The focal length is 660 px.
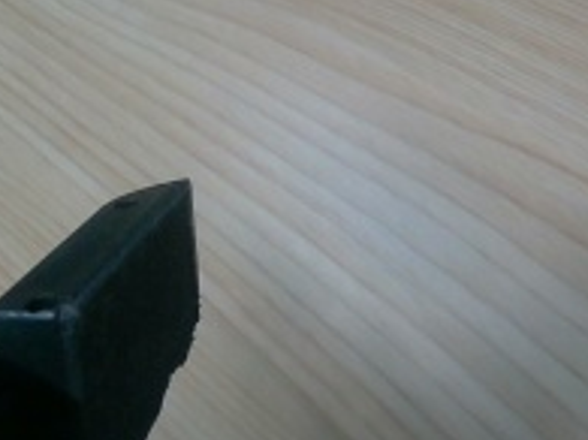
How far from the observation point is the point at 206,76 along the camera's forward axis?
0.18m

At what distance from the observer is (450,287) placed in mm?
137

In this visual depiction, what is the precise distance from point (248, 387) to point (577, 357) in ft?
0.21

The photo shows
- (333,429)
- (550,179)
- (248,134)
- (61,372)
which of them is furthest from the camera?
(248,134)

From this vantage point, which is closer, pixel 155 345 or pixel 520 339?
pixel 155 345

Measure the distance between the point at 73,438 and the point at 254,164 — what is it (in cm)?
10.0

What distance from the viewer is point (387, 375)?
13.0cm

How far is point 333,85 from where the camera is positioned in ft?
0.57

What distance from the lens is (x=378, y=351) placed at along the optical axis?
13.3cm

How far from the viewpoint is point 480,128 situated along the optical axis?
159mm

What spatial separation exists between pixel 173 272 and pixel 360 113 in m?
0.09

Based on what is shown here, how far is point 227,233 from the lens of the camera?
0.15 m

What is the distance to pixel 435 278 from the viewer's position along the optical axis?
13.9cm

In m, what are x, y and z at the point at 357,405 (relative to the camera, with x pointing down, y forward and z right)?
(0.036, 0.128, 0.013)

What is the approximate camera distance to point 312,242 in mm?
149

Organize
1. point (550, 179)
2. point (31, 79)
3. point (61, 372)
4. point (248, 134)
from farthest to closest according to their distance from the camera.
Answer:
point (31, 79) → point (248, 134) → point (550, 179) → point (61, 372)

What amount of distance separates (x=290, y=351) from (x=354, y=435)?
2.1 centimetres

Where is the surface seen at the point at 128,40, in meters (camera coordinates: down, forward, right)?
(-0.052, 0.194, -0.047)

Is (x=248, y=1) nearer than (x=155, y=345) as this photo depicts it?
No

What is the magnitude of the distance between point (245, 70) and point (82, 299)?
122 millimetres

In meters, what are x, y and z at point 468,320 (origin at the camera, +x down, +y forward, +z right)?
(0.021, 0.133, 0.036)

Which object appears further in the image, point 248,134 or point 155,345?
point 248,134

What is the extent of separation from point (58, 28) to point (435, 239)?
13.1cm
